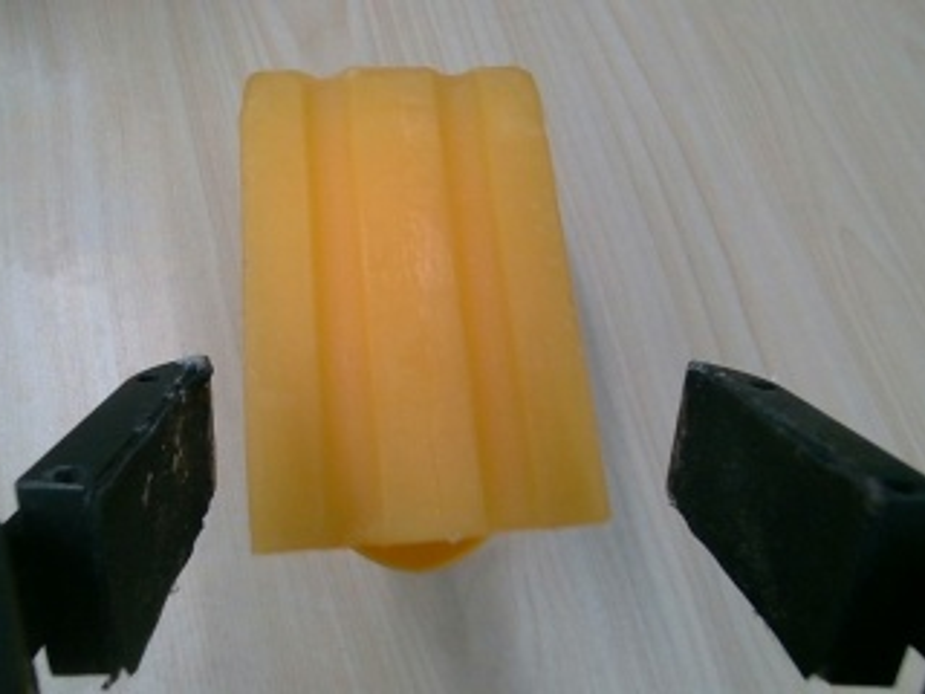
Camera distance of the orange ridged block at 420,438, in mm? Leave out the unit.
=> 124
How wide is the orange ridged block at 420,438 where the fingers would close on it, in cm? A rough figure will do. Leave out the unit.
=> 7
